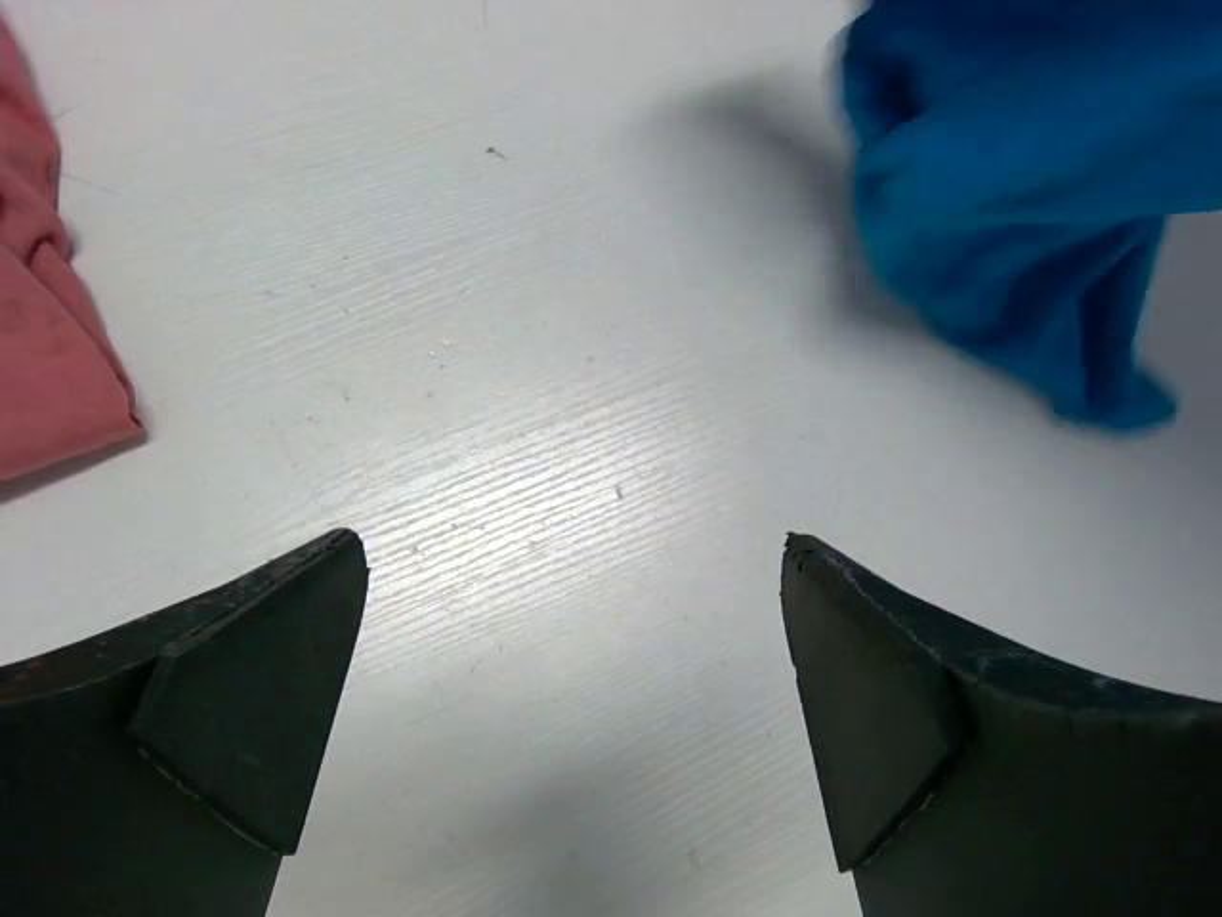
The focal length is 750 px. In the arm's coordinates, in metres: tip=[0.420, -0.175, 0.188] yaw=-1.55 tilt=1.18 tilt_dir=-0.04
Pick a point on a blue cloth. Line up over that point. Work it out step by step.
Blue cloth: pixel (1033, 132)
Where the gripper would land: (525, 624)
Gap right in the picture ≈ 0.158 m
Gap up in the picture ≈ 0.152 m
Picture right, in the arm's axes = (cos(yaw), sin(yaw)) = (cos(-1.55), sin(-1.55)) = (0.021, -1.000)
Picture up, in the arm's axes = (-sin(yaw), cos(yaw)) = (1.000, 0.021)
Move = gap right × picture right + gap up × picture up = 0.158 × (0.021, -1.000) + 0.152 × (1.000, 0.021) = (0.155, -0.155) m
Goal = tip + move = (0.420, -0.175) + (0.155, -0.155) = (0.575, -0.330) m
Distance to move = √(0.155² + (-0.155)²) = 0.219 m
Lined up to begin with (within 0.02 m)? 0.219 ≥ 0.02, so no
